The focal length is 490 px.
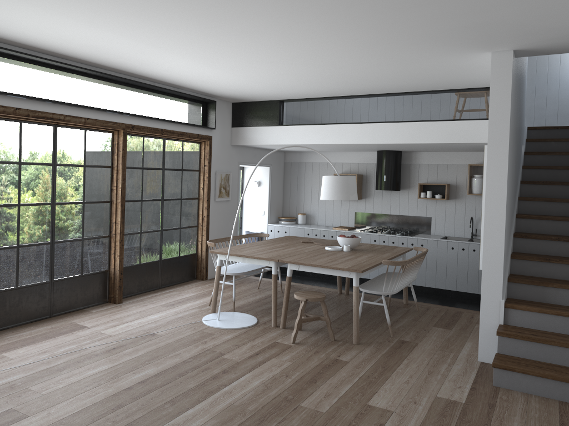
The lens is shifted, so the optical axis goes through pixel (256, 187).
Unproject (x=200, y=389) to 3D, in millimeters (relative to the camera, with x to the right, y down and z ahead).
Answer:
(-422, 1552, 3748)

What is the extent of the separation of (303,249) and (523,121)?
319 centimetres

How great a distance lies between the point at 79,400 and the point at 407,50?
3.98m

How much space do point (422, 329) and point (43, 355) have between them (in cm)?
390

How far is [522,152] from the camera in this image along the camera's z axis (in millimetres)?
6231

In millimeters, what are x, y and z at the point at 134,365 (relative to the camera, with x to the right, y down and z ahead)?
(-1027, 1524, 4172)

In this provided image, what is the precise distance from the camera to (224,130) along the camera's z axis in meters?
7.93

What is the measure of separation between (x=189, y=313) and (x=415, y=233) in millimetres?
4346

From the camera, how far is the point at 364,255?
579 cm

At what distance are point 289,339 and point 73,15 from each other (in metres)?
3.57

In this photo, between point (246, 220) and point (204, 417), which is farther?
point (246, 220)

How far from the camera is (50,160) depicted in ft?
17.6

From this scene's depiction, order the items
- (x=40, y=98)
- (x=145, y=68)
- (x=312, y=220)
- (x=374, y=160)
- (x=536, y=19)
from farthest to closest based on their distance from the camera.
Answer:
(x=312, y=220) > (x=374, y=160) > (x=145, y=68) > (x=40, y=98) > (x=536, y=19)

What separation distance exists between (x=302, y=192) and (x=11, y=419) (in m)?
6.92

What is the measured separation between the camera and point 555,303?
14.7ft

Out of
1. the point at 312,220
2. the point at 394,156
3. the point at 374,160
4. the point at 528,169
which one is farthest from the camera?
the point at 312,220

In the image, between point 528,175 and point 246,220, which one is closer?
point 528,175

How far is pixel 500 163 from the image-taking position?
14.6 ft

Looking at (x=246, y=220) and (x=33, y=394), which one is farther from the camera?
(x=246, y=220)

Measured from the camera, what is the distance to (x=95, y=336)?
489 cm

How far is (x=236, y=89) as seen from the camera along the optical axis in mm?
6791

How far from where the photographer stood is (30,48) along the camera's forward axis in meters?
4.88

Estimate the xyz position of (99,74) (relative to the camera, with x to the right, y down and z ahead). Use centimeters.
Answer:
(-181, -131, 568)
